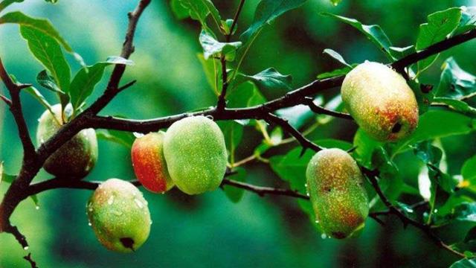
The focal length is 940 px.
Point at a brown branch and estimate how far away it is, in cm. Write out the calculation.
Location: (403, 216)
Endpoints: (361, 168), (464, 257)
Apparent size = sqrt((464 - 361)^2 + (257 - 168)^2) = 136 px
True size ≈ 10.6 cm
Distance from the camera = focal length * true size / apparent size = 940 * 10.6 / 136 = 73.3 cm
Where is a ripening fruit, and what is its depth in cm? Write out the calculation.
Location: (337, 193)
Endpoints: (326, 149), (347, 236)
Apparent size = sqrt((347 - 326)^2 + (236 - 149)^2) = 89 px
True size ≈ 6.3 cm
Distance from the camera = focal length * true size / apparent size = 940 * 6.3 / 89 = 66.5 cm
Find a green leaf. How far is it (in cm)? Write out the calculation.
Location: (368, 33)
Endpoints: (323, 13), (393, 58)
Apparent size = sqrt((393 - 323)^2 + (58 - 13)^2) = 83 px
True size ≈ 5.8 cm
Distance from the camera = focal length * true size / apparent size = 940 * 5.8 / 83 = 65.7 cm
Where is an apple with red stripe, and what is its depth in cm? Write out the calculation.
Location: (151, 162)
Endpoints: (145, 135), (158, 192)
Apparent size = sqrt((158 - 145)^2 + (192 - 135)^2) = 58 px
True size ≈ 4.2 cm
Distance from the camera = focal length * true size / apparent size = 940 * 4.2 / 58 = 68.1 cm
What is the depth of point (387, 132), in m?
0.605
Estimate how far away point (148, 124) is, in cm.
66.4
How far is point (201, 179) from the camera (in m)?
0.636
